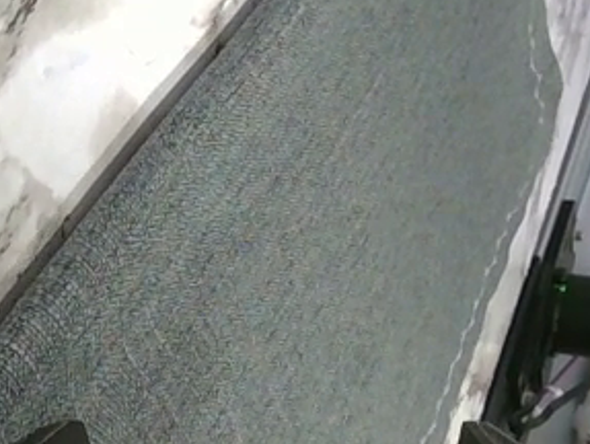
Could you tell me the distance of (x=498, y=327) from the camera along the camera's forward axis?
492 mm

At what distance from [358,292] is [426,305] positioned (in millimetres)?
76

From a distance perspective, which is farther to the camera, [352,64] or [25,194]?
[352,64]

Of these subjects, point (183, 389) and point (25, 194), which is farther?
point (183, 389)

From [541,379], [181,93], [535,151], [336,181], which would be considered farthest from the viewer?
[541,379]

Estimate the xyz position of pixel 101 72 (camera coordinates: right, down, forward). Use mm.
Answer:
(-36, -27, 153)

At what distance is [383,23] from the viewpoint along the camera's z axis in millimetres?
271

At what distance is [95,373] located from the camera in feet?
0.507

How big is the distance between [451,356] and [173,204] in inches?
9.29

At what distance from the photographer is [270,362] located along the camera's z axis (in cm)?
21.9

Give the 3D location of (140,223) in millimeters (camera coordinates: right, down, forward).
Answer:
(-31, 1, 165)

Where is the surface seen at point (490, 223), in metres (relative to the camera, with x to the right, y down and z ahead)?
(0.102, 0.001, 0.424)

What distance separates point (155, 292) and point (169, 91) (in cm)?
4.2

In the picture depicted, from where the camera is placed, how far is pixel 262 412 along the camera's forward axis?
216mm

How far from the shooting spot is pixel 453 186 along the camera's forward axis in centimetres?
35.9

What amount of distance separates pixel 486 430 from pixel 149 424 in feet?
0.247

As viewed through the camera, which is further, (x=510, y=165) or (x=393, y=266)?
(x=510, y=165)

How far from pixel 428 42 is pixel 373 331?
0.111m

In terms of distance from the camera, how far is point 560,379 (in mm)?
638

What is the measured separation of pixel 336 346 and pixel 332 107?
0.245 ft

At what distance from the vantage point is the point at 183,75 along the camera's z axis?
177 mm

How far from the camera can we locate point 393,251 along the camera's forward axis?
0.981 feet

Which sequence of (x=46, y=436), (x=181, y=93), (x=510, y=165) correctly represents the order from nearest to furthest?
(x=46, y=436)
(x=181, y=93)
(x=510, y=165)
